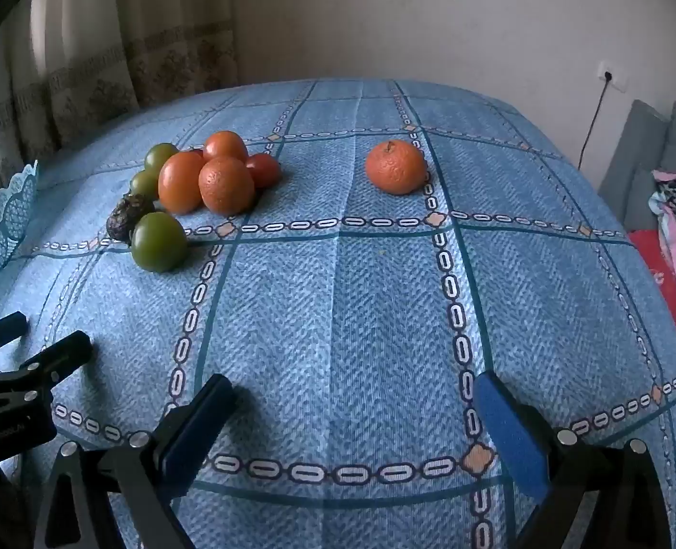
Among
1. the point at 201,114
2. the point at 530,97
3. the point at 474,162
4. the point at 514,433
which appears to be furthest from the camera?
the point at 530,97

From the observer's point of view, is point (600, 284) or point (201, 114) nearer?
point (600, 284)

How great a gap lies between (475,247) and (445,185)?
2.36 inches

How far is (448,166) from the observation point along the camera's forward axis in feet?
0.667

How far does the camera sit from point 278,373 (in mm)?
115

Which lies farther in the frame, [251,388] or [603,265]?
[603,265]

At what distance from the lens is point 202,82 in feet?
2.703

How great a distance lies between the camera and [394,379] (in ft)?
0.360

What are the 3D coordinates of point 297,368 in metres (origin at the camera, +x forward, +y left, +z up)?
(0.116, 0.017, -0.038)

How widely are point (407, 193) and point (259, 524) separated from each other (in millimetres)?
192

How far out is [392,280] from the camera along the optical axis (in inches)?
5.56

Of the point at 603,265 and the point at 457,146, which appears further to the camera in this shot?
the point at 457,146

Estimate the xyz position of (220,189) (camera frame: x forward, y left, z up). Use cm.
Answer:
(16.1, 7.0, 5.1)

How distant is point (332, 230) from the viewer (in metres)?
0.166

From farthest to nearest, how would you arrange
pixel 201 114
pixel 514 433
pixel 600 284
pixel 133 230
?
pixel 201 114, pixel 133 230, pixel 600 284, pixel 514 433

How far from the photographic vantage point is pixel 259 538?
69 millimetres

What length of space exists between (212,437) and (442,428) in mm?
83

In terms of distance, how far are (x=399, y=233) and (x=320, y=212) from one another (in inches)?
1.95

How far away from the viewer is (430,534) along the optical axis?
0.068 m

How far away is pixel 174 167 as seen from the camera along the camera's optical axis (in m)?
0.168

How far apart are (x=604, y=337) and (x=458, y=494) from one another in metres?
0.113

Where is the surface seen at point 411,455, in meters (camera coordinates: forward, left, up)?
(0.089, -0.026, -0.065)

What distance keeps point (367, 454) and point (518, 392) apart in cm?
6.5
